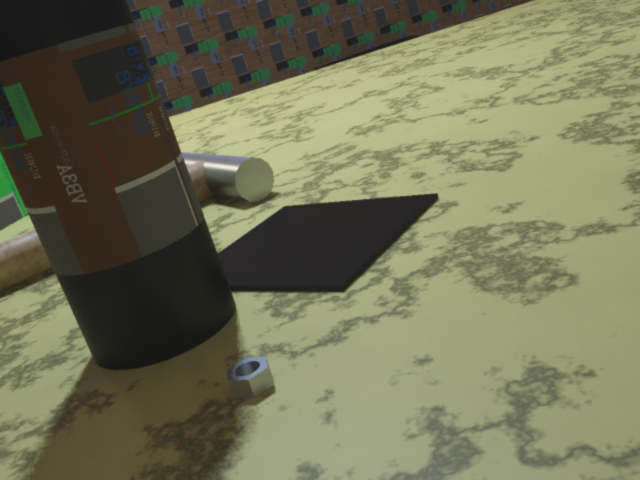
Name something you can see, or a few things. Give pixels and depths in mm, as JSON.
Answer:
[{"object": "nut", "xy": [250, 377], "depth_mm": 217}]

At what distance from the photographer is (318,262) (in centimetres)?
30.2

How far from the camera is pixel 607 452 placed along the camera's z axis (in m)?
0.15

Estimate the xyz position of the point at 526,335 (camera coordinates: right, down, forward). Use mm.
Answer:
(60, 28, 208)

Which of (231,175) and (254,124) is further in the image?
(254,124)

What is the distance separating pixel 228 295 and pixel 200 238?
0.03 metres

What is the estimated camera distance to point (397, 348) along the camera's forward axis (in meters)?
0.22

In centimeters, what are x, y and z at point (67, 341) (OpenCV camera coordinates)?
(-10.9, 4.4, 30.7)

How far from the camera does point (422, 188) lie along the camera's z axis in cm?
36.5

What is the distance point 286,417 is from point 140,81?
12.5 cm

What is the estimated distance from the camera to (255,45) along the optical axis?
2820 mm

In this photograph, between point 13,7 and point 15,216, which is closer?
point 13,7

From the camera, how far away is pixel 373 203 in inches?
14.00

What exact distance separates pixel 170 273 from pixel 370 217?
0.12 meters

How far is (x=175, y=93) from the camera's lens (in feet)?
8.90

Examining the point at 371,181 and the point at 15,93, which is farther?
the point at 371,181

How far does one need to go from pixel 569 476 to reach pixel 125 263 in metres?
0.16

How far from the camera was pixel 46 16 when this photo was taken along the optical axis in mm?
222
